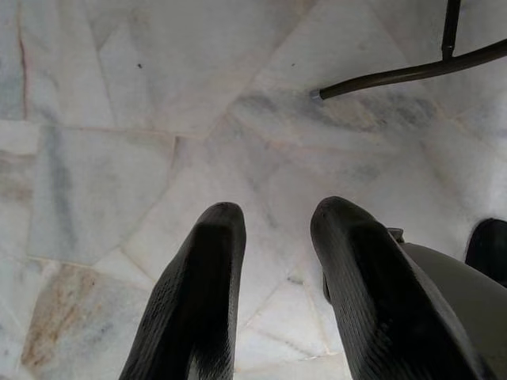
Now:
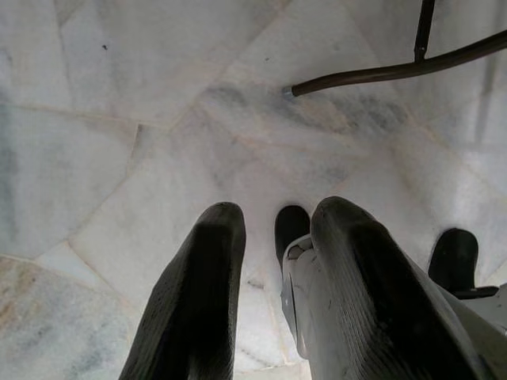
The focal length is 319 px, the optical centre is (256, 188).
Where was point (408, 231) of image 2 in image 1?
[442, 224]
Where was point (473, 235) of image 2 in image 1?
out of view
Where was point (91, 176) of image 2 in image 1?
[136, 187]
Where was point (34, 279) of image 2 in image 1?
[93, 283]
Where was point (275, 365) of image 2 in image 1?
[317, 355]
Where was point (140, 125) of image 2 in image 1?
[177, 137]
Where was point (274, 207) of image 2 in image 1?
[309, 208]
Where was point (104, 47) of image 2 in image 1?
[139, 66]
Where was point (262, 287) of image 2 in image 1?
[301, 283]
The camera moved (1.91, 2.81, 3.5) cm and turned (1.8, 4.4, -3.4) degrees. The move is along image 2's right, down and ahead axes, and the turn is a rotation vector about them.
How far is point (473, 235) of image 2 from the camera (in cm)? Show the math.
In image 1: out of view, so can't triangulate
Depth ~ 61.2 cm
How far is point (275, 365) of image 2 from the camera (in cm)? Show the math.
In image 1: (317, 355)
Lens distortion: small
Corrected for the turn = (317, 355) rotated by (-1.8, -4.4, 3.4) degrees = (282, 369)
Parallax in x = 282 - 275 = 7 px, too small to triangulate
Depth ~ 62.9 cm
